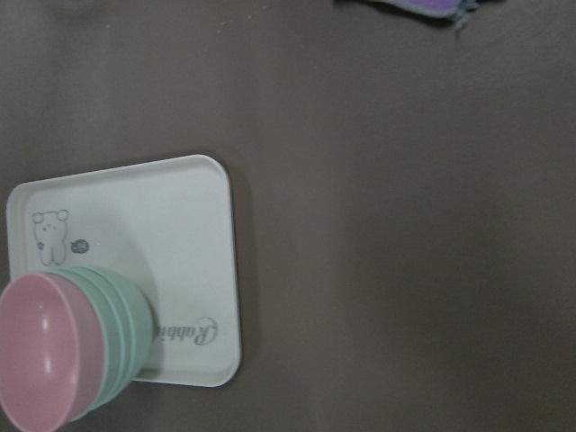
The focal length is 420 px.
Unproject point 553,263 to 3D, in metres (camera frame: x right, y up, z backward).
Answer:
(0.189, -0.035, -0.296)

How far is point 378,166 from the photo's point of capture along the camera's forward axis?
342 mm

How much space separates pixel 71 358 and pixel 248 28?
1.166ft

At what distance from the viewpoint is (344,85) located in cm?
35.1

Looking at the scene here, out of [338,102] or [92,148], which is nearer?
[338,102]

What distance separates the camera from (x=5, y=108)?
0.51 meters

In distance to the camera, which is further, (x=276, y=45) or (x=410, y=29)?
(x=276, y=45)

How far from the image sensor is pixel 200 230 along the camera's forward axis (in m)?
0.41

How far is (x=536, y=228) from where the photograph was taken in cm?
30.0

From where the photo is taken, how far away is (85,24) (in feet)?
1.51

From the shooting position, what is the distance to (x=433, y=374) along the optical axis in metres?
0.33

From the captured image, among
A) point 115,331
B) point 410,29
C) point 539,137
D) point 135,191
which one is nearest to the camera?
point 539,137

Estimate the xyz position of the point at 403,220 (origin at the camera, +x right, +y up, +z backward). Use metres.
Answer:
(0.092, -0.005, -0.335)

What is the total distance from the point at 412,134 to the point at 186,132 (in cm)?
21.6

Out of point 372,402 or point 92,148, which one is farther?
point 92,148

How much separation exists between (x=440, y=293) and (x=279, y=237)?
0.469 ft

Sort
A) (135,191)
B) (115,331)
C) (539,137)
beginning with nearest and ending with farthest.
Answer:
1. (539,137)
2. (115,331)
3. (135,191)

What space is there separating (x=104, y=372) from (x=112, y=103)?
27.3 centimetres

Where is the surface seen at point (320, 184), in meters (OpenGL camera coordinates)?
(0.027, 0.026, -0.361)

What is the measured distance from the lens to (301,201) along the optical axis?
367 millimetres

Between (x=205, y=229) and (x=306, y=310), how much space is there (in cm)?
12.4

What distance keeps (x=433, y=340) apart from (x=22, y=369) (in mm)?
368

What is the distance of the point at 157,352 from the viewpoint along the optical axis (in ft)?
1.40
